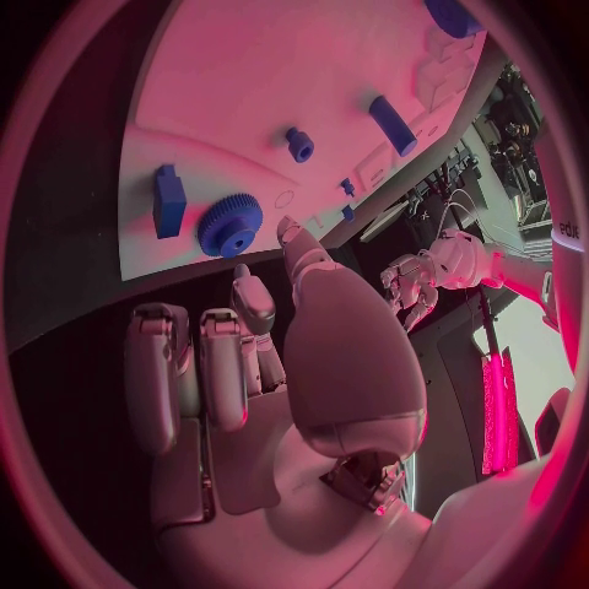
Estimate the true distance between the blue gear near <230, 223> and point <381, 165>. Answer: The 3D distance between the blue gear near <230, 223> and point <381, 165> comes to 214 millimetres.
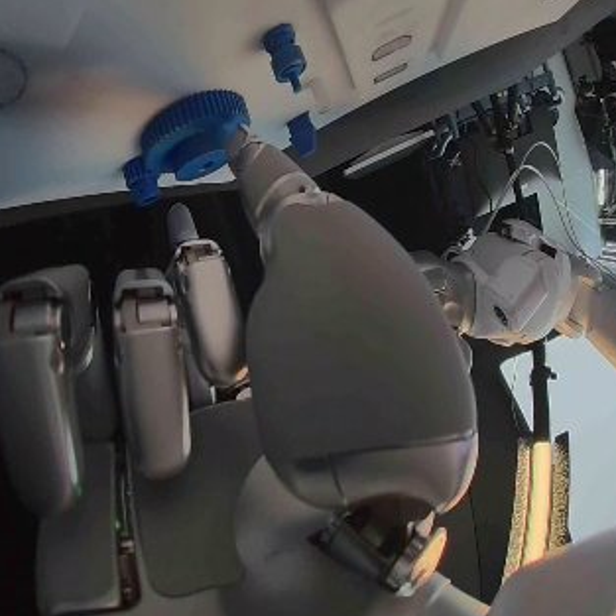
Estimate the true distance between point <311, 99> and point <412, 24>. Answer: The 3D distance between point <311, 99> and point <412, 24> comes to 81 millimetres.
